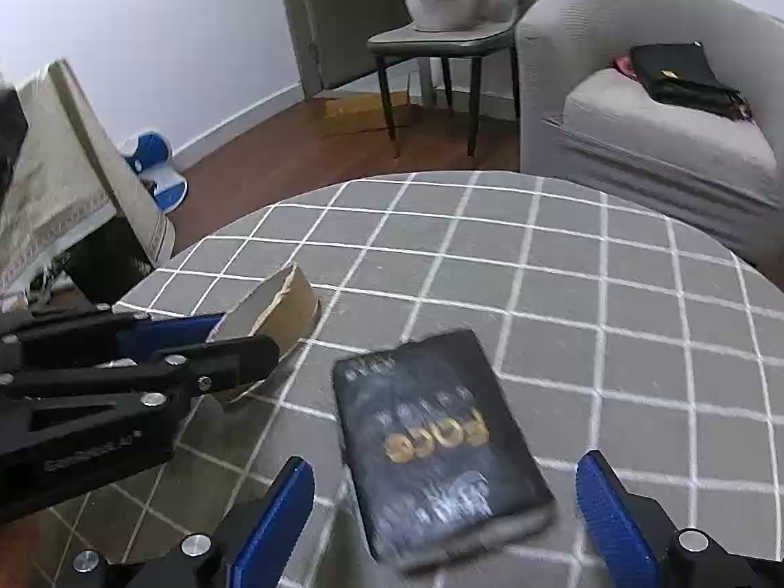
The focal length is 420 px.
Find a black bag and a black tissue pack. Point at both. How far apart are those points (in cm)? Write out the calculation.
Black bag: at (675, 72), depth: about 76.1 cm
Black tissue pack: at (446, 475), depth: about 11.7 cm
Difference in the image plane: about 91.1 cm
Depth difference = 76.1 - 11.7 = 64.4 cm
Straight-line distance = sqrt(difference in the image plane^2 + depth difference^2) = sqrt(91.1^2 + 64.4^2) = 111.6 cm
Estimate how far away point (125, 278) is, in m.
0.654
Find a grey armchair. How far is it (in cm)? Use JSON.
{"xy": [743, 181], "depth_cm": 65.0}
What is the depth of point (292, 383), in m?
0.170
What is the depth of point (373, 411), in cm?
13.2
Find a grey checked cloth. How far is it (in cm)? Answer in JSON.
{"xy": [625, 336], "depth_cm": 17.2}
